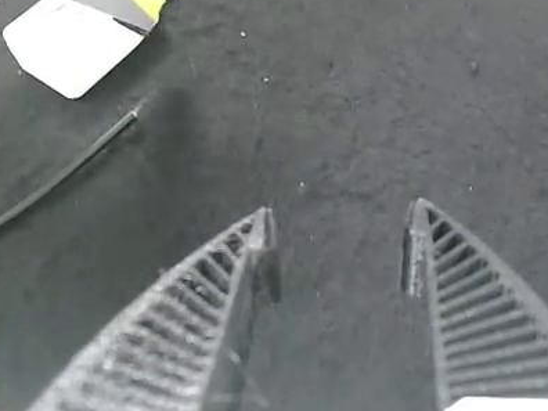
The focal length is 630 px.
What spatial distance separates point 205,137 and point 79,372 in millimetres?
137

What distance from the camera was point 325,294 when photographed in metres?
0.196

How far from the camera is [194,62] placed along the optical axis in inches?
9.37

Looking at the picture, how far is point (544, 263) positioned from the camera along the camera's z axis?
0.197 metres

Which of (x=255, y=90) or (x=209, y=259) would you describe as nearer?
(x=209, y=259)

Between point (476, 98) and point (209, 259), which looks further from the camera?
point (476, 98)

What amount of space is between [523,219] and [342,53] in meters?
0.092

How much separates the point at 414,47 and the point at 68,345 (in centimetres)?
15.9

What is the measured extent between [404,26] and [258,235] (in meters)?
0.152

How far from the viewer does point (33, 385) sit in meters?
0.189

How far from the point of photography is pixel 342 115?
226mm

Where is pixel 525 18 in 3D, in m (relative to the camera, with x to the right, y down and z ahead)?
(0.102, -0.076, 0.243)

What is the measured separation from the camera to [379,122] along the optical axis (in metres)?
0.224

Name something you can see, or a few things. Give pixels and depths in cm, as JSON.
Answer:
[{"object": "socket", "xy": [68, 47], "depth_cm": 22.3}]

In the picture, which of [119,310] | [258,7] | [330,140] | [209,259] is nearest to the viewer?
[209,259]

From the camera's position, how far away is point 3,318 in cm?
19.8

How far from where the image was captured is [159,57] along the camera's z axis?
0.787ft

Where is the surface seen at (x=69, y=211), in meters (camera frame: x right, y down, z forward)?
(-0.066, 0.001, 0.213)
